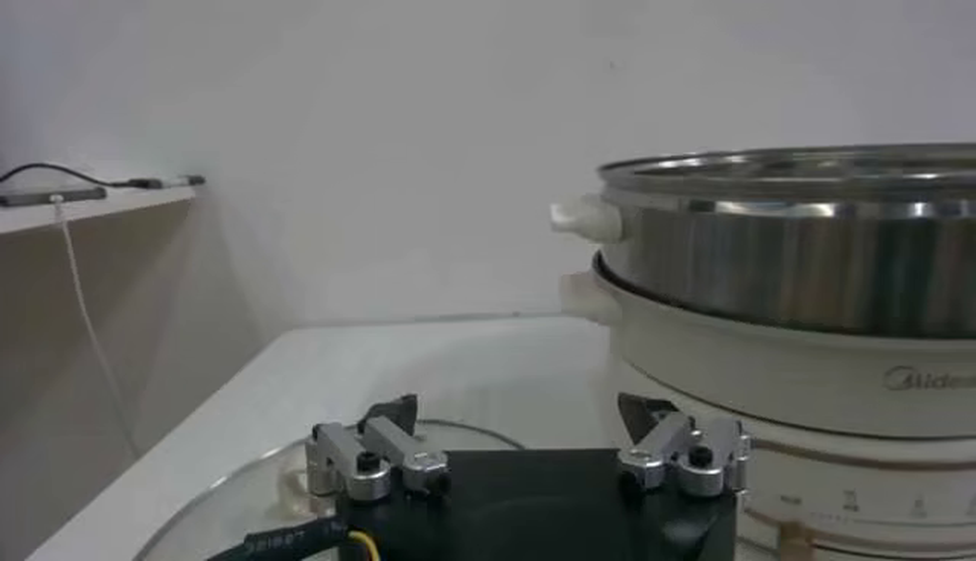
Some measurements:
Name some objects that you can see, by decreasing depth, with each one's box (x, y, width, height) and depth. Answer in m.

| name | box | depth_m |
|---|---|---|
| white cable | [50, 195, 90, 265] | 0.753 |
| white wall shelf | [0, 186, 195, 49] | 0.537 |
| black power strip | [0, 186, 107, 21] | 0.494 |
| white electric steamer pot | [551, 145, 425, 414] | 0.237 |

